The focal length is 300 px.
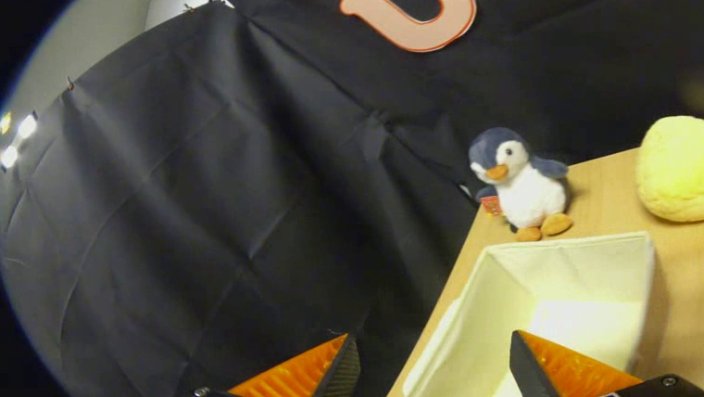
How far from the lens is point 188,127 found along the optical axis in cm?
76.4

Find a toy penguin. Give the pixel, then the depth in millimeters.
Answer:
(521,184), 428 millimeters

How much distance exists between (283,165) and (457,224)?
22.86 inches

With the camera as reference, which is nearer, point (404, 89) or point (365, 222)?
point (404, 89)

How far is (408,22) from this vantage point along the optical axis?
0.578 meters

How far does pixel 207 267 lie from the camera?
686 mm

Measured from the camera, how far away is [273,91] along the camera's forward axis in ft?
2.923

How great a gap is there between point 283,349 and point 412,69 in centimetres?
88.4

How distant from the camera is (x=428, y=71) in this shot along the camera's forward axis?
26.78 inches

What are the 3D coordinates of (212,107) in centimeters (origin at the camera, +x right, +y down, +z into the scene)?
(-43.4, -30.7, 80.7)

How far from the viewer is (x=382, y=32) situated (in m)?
0.646

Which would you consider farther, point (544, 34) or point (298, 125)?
point (298, 125)

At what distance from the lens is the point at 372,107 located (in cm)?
91.4

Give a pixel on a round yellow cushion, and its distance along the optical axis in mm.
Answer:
[687, 167], 178 mm

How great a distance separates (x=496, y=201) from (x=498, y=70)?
1.107 feet

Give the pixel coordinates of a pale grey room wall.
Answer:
(99, 26)

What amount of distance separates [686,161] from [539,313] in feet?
1.022

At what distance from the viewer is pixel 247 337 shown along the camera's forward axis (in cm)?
66.7

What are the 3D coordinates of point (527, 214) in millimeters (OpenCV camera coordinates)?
(283, 28, 434)
